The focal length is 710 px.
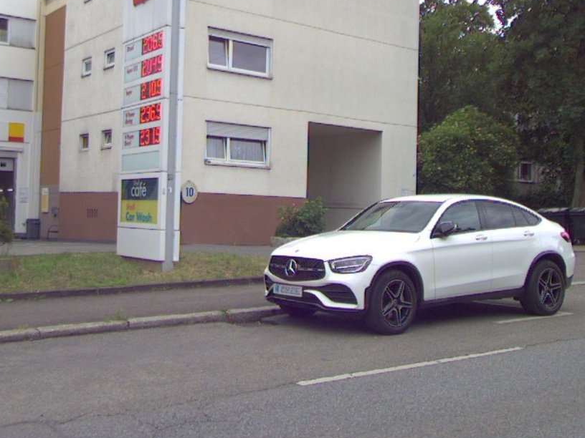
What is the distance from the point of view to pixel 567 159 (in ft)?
108

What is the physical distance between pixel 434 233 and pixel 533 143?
39.6 meters

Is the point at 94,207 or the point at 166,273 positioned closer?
the point at 166,273

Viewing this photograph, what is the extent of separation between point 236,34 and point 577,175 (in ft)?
71.6

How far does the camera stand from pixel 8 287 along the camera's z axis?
958cm

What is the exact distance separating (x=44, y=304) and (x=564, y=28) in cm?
2849

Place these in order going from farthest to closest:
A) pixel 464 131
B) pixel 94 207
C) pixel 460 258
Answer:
pixel 464 131 > pixel 94 207 > pixel 460 258

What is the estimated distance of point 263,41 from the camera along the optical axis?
867 inches

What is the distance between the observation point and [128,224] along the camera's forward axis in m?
12.6

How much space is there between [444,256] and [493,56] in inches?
1099

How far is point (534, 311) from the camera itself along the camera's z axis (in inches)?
392

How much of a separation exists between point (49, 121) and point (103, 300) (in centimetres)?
2185

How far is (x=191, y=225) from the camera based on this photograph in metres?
20.3

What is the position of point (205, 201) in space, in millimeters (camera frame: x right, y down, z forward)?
(-2588, -497, 20553)

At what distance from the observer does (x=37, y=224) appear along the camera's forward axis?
29.9 meters

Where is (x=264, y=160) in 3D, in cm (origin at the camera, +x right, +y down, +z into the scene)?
(-93, -176, 2213)

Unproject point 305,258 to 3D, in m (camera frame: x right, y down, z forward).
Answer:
(0.12, 0.46, 8.70)

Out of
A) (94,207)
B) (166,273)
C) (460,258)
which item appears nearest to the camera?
(460,258)

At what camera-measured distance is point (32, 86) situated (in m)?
29.9

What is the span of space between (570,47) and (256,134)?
21719mm

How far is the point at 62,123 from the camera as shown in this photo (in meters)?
26.0

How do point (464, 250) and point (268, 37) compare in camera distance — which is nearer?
point (464, 250)

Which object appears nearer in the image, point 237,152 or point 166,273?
point 166,273
